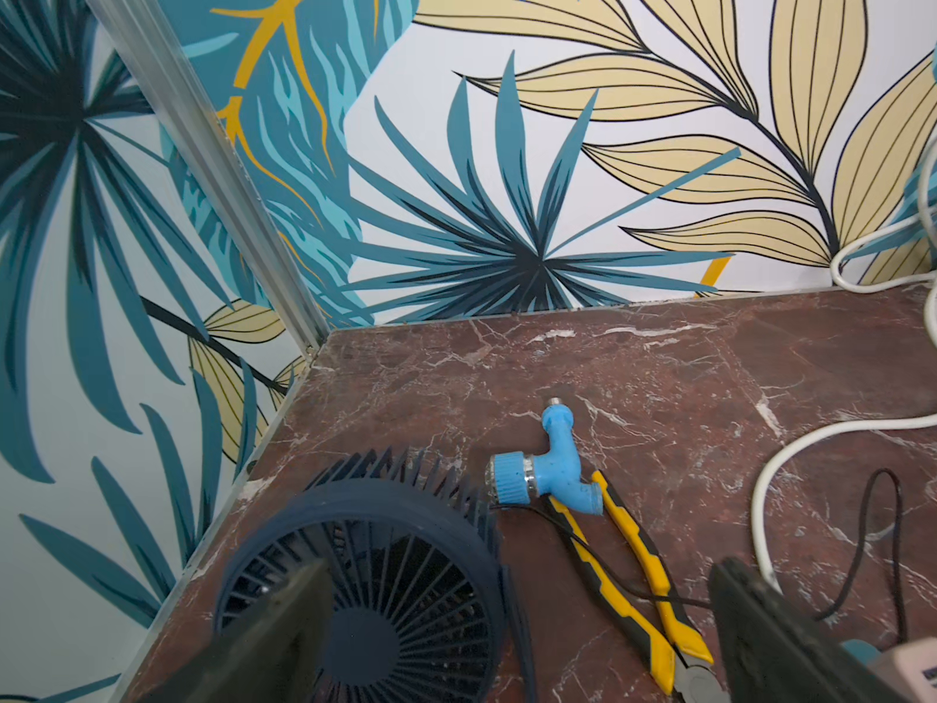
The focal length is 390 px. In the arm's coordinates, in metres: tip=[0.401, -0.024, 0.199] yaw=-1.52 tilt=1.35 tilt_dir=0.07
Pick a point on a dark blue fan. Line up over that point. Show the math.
Dark blue fan: pixel (382, 577)
Where the gripper would land: below the picture
Gap right in the picture ≈ -0.065 m
Gap up in the picture ≈ 0.031 m
Picture right, in the arm's axes = (cos(yaw), sin(yaw)) = (cos(-1.52), sin(-1.52)) = (0.051, -0.999)
Picture up, in the arm's axes = (-sin(yaw), cos(yaw)) = (0.999, 0.051)
Move = gap right · picture right + gap up · picture up = -0.065 · (0.051, -0.999) + 0.031 · (0.999, 0.051) = (0.028, 0.067) m
Goal = tip + move = (0.401, -0.024) + (0.028, 0.067) = (0.429, 0.043) m
Distance to move = √(0.028² + 0.067²) = 0.073 m
Lined up before moving (within 0.02 m)? 0.073 ≥ 0.02, so no
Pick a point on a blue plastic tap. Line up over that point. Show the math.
Blue plastic tap: pixel (541, 475)
Where the gripper would land: below the picture
Gap right in the picture ≈ 0.005 m
Gap up in the picture ≈ 0.129 m
Picture right, in the arm's axes = (cos(yaw), sin(yaw)) = (cos(-1.52), sin(-1.52)) = (0.051, -0.999)
Picture up, in the arm's axes = (-sin(yaw), cos(yaw)) = (0.999, 0.051)
Move = gap right · picture right + gap up · picture up = 0.005 · (0.051, -0.999) + 0.129 · (0.999, 0.051) = (0.129, 0.002) m
Goal = tip + move = (0.401, -0.024) + (0.129, 0.002) = (0.530, -0.022) m
Distance to move = √(0.129² + 0.002²) = 0.129 m
Lined up before moving (within 0.02 m)? 0.129 ≥ 0.02, so no
